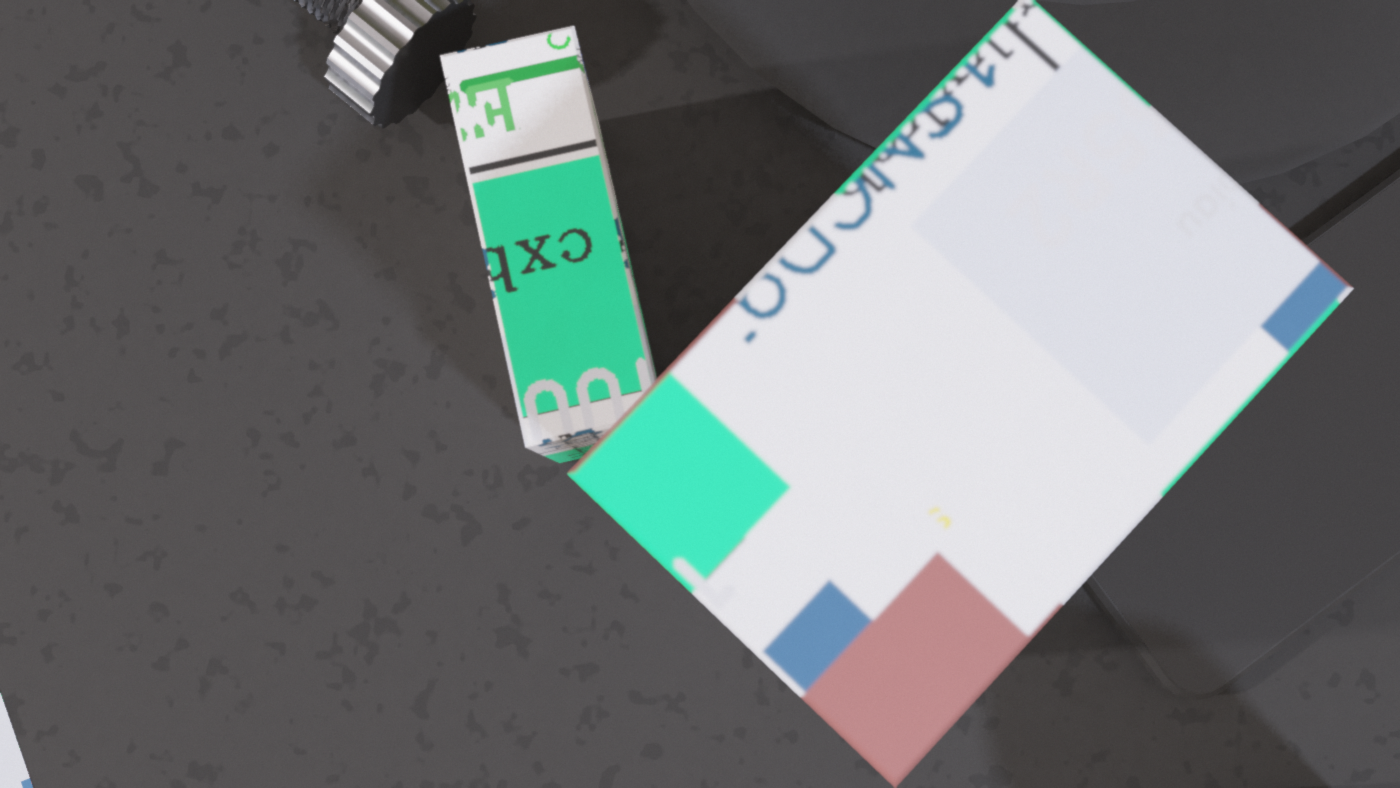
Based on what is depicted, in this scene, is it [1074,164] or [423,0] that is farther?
[423,0]

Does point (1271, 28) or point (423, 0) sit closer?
point (423, 0)

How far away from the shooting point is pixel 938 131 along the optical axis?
0.673 ft

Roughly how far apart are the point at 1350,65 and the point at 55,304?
0.329 m

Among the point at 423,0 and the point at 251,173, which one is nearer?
the point at 423,0

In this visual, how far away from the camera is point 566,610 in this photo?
36.0cm

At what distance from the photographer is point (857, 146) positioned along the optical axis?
371 mm

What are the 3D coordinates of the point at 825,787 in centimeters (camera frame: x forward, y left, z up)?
(35.6, -3.1, -9.7)

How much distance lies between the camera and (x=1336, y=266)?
1.179 feet

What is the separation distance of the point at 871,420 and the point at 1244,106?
0.671 ft

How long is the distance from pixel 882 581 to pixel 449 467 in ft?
0.611

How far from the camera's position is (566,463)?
364mm

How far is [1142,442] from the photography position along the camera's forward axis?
0.201 meters

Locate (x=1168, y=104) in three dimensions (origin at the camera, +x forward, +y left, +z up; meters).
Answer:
(0.359, -0.116, 0.072)

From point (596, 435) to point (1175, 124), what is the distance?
0.166m

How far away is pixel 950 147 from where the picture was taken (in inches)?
8.07

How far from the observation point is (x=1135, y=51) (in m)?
0.364

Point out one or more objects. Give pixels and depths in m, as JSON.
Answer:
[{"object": "box", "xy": [550, 238], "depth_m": 0.296}]
